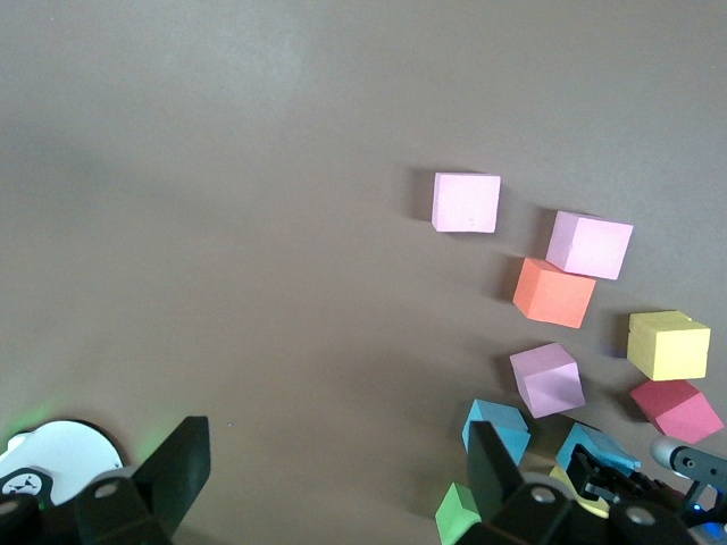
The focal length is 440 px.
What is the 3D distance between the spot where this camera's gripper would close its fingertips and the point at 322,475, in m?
0.529

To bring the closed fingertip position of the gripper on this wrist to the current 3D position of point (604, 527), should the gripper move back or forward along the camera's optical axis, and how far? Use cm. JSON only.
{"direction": "back", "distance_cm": 6.5}

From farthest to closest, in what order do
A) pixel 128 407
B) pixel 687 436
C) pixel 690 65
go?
pixel 128 407
pixel 687 436
pixel 690 65

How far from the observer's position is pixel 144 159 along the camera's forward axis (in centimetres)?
52.9

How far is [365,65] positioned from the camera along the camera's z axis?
0.492m

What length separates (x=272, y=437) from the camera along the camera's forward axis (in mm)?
626

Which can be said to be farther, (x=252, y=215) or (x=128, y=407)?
(x=128, y=407)

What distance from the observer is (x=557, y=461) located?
61.0 cm

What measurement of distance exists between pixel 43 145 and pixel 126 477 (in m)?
0.563

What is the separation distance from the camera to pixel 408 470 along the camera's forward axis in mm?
631

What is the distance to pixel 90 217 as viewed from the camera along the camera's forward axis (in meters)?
0.551

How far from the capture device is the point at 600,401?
59.1 cm

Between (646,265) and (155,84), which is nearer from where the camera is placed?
(155,84)

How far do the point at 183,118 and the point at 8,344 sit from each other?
1.331 feet

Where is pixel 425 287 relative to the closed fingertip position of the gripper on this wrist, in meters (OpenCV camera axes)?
(0.084, -0.049, 0.394)

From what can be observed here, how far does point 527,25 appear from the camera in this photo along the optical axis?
475mm

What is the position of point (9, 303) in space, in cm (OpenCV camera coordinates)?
(-48.1, 3.5, 58.8)

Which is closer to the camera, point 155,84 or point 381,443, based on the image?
point 155,84

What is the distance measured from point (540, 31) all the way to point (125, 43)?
1.522ft

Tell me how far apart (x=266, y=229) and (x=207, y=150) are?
0.381ft

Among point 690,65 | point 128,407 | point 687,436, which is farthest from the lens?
point 128,407

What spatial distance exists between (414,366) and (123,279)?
1.308 ft

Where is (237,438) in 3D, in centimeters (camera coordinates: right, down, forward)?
(-18.5, 23.2, 62.9)

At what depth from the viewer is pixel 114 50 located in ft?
1.635

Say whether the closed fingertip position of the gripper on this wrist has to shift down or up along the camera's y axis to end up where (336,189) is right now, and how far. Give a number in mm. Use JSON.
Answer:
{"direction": "up", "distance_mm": 169}

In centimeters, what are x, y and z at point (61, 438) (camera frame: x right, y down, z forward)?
(-42.7, 22.6, 61.1)

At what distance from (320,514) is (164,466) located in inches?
24.48
